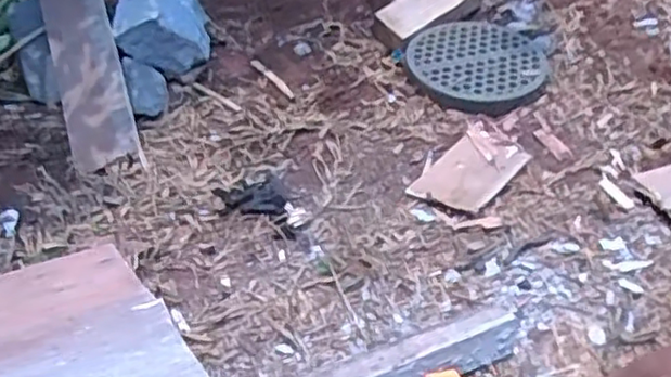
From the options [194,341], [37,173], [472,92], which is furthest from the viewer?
[472,92]

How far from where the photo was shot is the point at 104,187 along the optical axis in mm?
783

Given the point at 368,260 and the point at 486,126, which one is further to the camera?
the point at 486,126

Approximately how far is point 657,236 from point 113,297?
0.514 m

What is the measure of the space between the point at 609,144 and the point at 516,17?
0.880 ft

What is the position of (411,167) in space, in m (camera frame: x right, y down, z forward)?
(0.079, -0.022, 0.817)

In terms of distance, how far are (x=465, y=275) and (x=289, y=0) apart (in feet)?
1.732

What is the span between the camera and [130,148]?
0.810m

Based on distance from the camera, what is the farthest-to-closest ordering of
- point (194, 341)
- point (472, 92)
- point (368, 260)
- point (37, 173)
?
point (472, 92) > point (37, 173) > point (368, 260) > point (194, 341)

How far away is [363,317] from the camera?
2.165 ft

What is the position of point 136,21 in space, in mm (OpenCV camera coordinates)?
(-236, -198, 883)

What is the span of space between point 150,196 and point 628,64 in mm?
623

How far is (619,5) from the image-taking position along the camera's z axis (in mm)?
1065

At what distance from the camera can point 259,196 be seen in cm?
74.8

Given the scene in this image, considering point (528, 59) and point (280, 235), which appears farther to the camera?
point (528, 59)

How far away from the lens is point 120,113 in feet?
2.712

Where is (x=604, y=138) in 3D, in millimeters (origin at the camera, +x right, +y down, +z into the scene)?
(295, -55, 870)

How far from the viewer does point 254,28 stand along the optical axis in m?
1.013

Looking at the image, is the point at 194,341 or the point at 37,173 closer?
the point at 194,341

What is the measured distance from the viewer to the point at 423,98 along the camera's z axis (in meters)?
0.913

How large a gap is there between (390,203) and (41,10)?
19.40 inches

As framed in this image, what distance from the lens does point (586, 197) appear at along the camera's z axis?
784mm

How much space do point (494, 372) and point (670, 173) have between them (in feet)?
1.027
